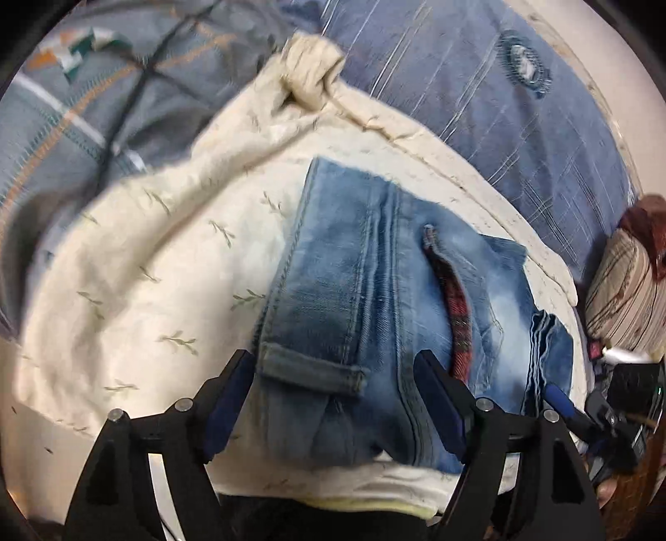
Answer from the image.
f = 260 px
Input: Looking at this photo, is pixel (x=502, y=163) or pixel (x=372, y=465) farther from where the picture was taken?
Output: It's pixel (x=502, y=163).
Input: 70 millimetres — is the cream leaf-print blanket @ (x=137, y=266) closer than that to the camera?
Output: No.
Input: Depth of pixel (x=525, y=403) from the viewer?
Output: Its depth is about 206 millimetres.
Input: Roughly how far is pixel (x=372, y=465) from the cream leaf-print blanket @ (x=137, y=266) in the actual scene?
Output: I'd say 192 millimetres.
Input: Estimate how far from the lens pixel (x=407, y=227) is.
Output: The depth is 150 millimetres.
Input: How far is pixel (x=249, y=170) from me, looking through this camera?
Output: Close to 189 millimetres.
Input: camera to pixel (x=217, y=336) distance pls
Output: That's 128 millimetres.
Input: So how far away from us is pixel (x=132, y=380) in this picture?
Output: It's roughly 99 millimetres from the lens.
